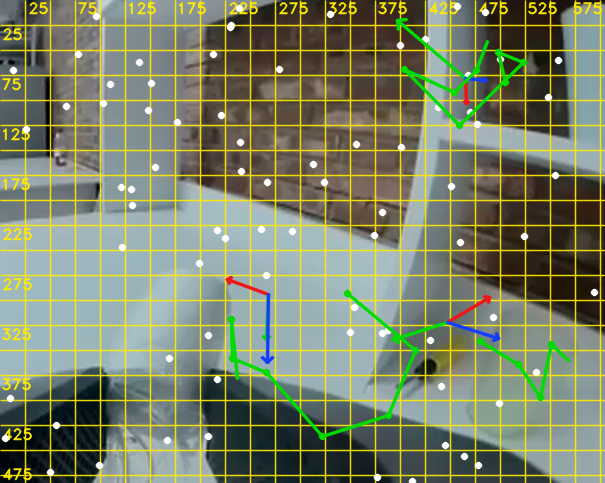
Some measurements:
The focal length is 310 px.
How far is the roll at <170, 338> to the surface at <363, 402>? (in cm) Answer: 26.0
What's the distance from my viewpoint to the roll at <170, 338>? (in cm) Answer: 9.8
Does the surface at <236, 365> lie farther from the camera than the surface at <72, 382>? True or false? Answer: true
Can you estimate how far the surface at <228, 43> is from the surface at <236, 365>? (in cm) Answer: 78.2
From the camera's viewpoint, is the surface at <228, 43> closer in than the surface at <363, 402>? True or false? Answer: false
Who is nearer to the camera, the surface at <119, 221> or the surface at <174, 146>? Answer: surface at <119, 221>
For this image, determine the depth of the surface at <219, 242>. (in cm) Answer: 65.9
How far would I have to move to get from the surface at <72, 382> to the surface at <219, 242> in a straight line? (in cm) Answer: 59.7
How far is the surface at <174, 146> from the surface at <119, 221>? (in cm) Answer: 27.6
